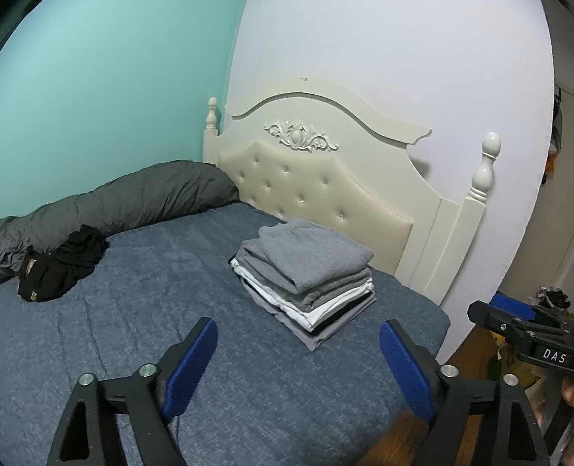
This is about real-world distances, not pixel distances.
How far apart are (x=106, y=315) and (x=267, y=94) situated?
1.014 metres

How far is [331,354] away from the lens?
510 millimetres

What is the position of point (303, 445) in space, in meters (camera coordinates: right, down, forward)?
(0.026, 0.388, 0.314)

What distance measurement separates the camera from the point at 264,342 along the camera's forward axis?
1.750 ft

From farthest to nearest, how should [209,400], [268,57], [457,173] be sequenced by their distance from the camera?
[268,57]
[457,173]
[209,400]

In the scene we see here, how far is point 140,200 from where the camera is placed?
35.69 inches

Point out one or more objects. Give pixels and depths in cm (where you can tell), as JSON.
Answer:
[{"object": "crumpled black garment", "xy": [62, 264]}, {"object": "rolled dark grey duvet", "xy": [113, 205], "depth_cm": 83.5}, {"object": "blue bedspread", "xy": [140, 319], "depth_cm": 53.3}, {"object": "cream tufted headboard", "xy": [321, 182], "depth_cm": 86.6}]

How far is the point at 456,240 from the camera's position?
23.29 inches

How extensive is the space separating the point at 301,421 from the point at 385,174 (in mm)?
706

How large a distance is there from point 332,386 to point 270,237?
383 millimetres

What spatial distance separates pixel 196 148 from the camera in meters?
1.361

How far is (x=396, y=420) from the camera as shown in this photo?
0.362 m

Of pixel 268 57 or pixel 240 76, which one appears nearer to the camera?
pixel 268 57

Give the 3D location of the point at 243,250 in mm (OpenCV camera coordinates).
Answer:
(-120, 47, 652)

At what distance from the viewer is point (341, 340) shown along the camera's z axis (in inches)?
21.38

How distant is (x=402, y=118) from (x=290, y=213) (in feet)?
1.915

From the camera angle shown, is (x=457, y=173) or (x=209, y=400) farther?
(x=457, y=173)

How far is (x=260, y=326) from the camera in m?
0.578
